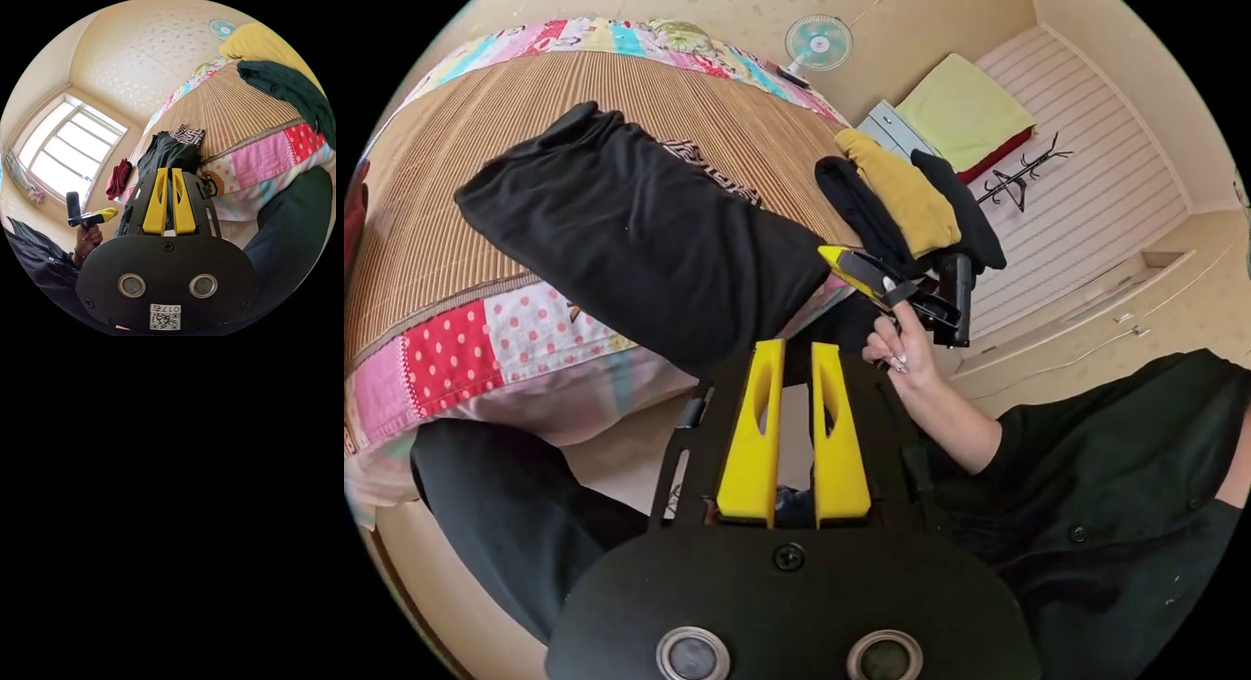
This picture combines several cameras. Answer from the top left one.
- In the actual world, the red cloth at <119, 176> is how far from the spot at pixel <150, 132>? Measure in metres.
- 0.64 meters.
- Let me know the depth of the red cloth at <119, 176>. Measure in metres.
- 0.76 meters.
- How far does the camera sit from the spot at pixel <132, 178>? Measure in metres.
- 0.70 meters.
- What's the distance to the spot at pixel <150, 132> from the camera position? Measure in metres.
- 1.09 meters.
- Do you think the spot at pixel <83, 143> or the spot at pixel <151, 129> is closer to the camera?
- The spot at pixel <151, 129>.
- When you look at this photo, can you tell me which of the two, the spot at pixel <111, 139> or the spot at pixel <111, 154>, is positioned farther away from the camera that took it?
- The spot at pixel <111, 139>.
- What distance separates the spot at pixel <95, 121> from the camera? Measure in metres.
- 1.70 meters.
